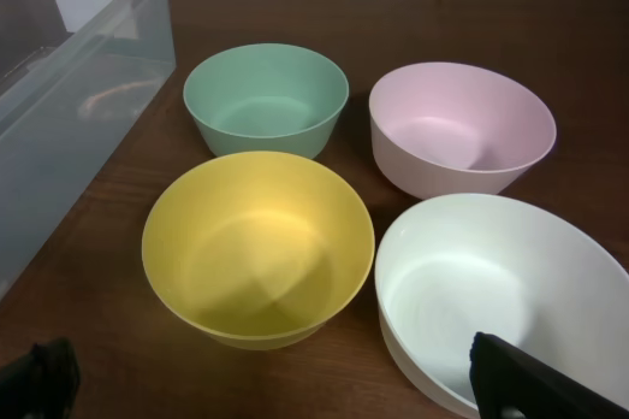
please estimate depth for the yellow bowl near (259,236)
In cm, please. Approximately 26.0 cm.
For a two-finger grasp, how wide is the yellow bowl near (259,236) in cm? Probably around 11.9 cm.
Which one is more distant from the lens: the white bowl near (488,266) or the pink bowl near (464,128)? My answer is the pink bowl.
